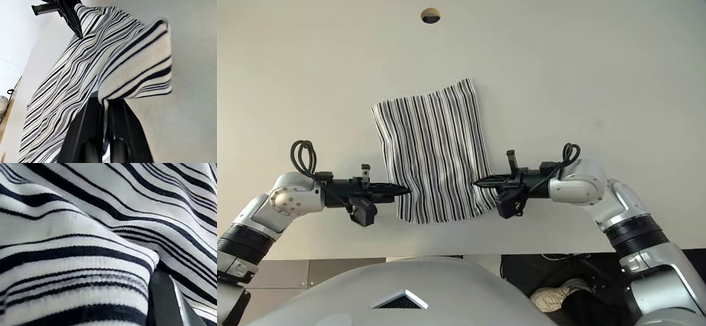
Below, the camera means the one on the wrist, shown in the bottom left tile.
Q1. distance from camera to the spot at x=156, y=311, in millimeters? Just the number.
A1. 58

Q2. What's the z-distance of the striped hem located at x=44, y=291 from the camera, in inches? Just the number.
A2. 2.4

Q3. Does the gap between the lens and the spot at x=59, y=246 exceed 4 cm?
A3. Yes

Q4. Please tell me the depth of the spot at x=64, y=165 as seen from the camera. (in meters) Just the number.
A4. 0.090

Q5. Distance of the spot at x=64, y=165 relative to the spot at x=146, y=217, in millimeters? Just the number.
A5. 38

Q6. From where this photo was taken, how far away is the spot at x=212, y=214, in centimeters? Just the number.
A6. 11.4

